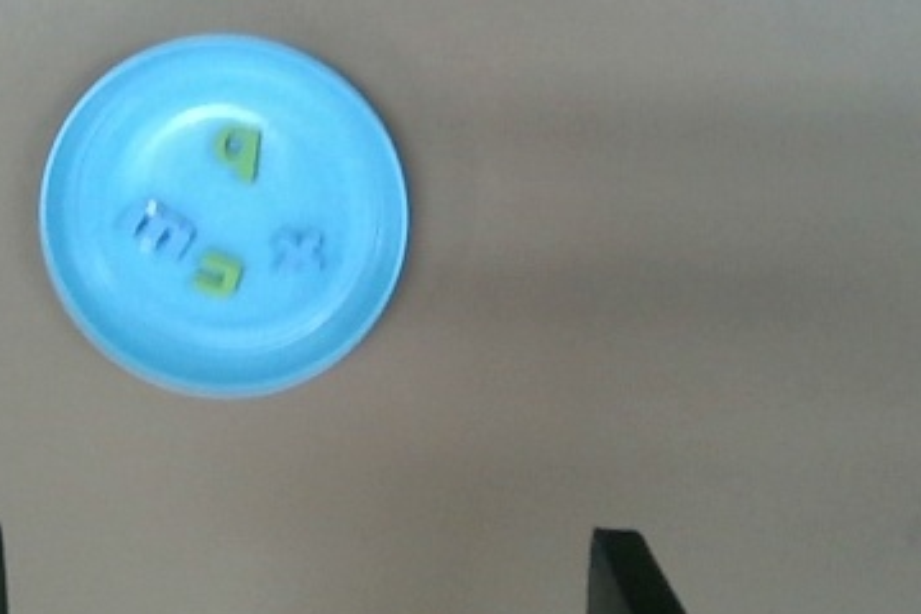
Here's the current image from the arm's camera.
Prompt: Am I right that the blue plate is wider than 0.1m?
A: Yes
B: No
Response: A

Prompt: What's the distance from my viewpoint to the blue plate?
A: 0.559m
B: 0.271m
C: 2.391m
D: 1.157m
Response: A

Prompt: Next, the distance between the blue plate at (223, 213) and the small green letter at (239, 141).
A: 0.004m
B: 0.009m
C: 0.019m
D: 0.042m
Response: D

